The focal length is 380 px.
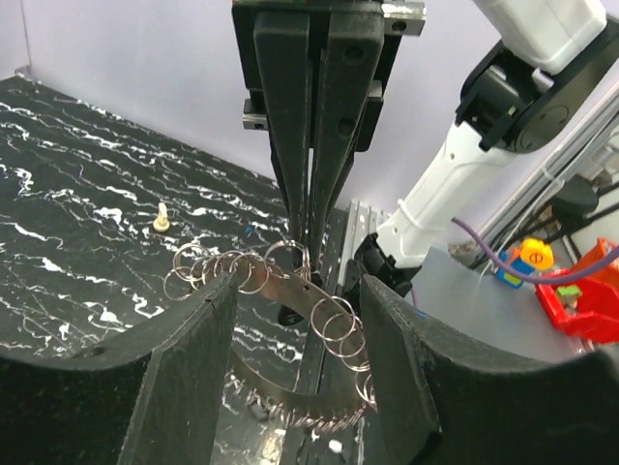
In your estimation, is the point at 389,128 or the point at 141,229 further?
the point at 389,128

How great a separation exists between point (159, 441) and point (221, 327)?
1.98 inches

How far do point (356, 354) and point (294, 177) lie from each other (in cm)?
9.0

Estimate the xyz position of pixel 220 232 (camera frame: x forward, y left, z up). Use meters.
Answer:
(0.645, 0.140, 0.006)

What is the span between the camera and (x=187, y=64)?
2.346ft

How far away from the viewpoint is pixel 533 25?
29.8cm

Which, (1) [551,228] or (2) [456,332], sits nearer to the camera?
(2) [456,332]

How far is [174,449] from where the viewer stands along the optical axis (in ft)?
0.27

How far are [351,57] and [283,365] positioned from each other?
0.44 meters

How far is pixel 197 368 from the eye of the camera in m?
0.10

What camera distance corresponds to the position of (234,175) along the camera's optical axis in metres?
0.77

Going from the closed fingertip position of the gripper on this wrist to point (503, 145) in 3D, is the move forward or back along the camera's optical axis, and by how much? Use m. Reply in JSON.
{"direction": "forward", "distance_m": 0.236}

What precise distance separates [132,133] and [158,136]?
4.8cm

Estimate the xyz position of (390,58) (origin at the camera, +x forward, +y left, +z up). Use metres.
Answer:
(0.183, -0.043, 0.086)

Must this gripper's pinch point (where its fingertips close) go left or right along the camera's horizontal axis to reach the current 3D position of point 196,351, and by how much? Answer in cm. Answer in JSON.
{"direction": "left", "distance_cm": 2.5}

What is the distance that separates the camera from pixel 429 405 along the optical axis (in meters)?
0.07

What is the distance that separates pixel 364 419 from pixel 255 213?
15.49 inches

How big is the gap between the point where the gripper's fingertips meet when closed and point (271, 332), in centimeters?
41.1

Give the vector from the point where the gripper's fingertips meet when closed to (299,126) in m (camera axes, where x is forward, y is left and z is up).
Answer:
(0.023, 0.000, 0.068)

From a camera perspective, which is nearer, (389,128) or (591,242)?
(389,128)

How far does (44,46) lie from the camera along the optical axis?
2.496 ft

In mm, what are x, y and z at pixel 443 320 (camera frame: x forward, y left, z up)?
(686, -256, -153)

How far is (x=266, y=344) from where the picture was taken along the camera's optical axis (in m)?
0.52

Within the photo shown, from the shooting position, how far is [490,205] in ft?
2.59

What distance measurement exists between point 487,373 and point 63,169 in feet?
2.37

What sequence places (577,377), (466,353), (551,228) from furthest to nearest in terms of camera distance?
(551,228) > (466,353) > (577,377)

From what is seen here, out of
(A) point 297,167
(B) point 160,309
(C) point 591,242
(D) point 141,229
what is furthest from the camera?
(C) point 591,242
